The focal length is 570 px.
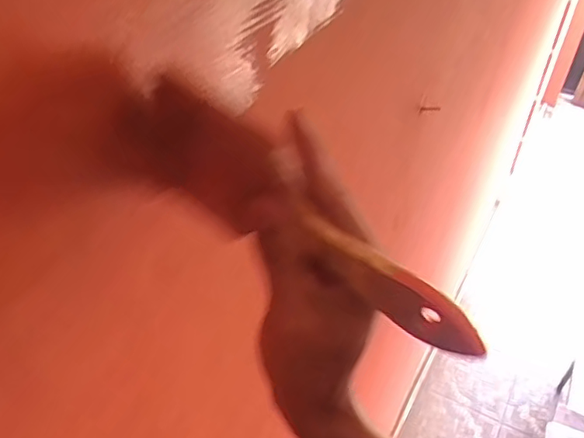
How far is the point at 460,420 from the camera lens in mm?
2669

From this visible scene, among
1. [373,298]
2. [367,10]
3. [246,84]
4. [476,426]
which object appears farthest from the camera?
[476,426]

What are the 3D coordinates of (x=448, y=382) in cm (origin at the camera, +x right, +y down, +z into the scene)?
(75.3, 78.7, 274.5)

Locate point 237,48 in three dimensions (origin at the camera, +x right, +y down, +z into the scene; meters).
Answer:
(-0.037, -0.114, 0.384)

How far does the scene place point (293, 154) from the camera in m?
0.27

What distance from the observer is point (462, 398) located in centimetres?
271.7

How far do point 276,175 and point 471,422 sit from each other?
273.6 centimetres

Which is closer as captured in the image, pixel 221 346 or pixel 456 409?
pixel 221 346

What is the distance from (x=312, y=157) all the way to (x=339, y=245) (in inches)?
1.71

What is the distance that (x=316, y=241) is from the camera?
0.26 m

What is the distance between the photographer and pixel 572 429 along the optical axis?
7.376 ft

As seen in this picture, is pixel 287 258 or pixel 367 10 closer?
pixel 287 258

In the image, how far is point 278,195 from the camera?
266 millimetres

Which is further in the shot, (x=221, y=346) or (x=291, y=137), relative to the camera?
(x=221, y=346)

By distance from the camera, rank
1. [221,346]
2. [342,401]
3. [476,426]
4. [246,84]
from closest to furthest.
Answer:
[342,401], [246,84], [221,346], [476,426]

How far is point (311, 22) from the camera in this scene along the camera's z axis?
1.463 feet

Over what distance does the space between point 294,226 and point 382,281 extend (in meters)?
0.05

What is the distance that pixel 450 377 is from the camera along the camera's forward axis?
2749 millimetres

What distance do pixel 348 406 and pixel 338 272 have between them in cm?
7.6

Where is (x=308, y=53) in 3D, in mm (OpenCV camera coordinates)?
(27, -271, 939)

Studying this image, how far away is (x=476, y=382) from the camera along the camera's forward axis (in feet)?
9.03

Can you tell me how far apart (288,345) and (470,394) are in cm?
272.2

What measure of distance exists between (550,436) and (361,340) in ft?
7.55
